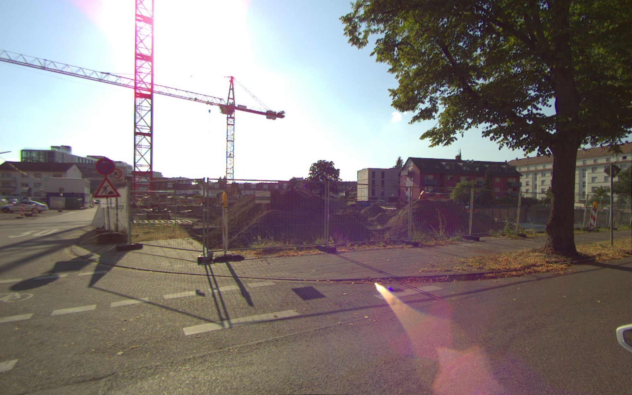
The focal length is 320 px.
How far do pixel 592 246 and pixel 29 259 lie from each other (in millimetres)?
17325

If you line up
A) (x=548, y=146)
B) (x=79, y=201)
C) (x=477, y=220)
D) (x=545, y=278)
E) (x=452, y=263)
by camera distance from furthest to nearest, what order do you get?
(x=79, y=201), (x=477, y=220), (x=548, y=146), (x=452, y=263), (x=545, y=278)

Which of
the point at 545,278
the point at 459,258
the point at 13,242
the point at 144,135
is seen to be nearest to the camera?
the point at 545,278

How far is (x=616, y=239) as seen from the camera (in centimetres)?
1385

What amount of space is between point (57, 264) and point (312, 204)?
11.2 meters

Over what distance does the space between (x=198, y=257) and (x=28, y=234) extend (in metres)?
10.9

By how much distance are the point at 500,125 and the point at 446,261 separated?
4.52 m

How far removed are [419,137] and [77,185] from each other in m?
73.3

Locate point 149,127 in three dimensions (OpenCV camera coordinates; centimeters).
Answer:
(-2129, -871, 4087)

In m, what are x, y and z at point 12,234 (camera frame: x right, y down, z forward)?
(-13.16, 1.43, 13.92)

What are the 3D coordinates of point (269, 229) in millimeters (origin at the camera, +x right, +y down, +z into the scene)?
(-2164, 1258, 14228)

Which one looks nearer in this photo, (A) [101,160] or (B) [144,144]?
(A) [101,160]

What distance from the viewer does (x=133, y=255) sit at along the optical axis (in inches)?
331

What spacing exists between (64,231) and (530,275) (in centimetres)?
1785

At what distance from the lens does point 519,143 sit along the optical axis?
10.2 metres

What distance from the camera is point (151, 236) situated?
485 inches

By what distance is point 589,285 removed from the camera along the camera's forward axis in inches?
249

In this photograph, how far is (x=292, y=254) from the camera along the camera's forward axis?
28.4 feet

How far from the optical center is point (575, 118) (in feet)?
30.9

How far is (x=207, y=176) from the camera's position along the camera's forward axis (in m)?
8.22

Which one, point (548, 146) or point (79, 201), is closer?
point (548, 146)

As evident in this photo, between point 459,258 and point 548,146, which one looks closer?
point 459,258

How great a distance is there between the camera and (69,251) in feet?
30.1
